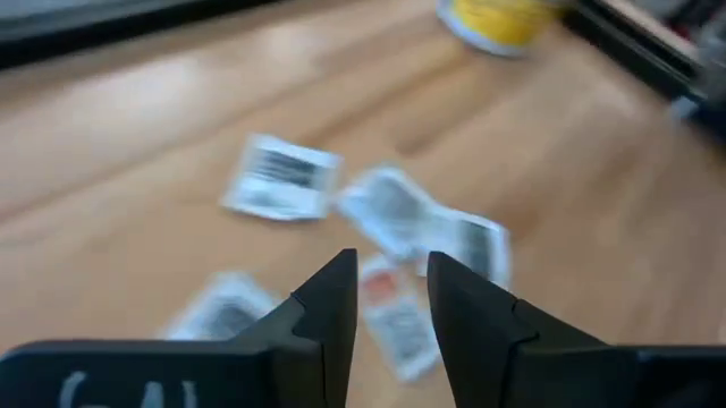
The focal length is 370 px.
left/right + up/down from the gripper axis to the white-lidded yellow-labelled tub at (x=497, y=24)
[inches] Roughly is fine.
4in to the right, 4in up.

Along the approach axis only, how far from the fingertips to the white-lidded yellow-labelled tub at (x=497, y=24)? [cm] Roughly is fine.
27cm.

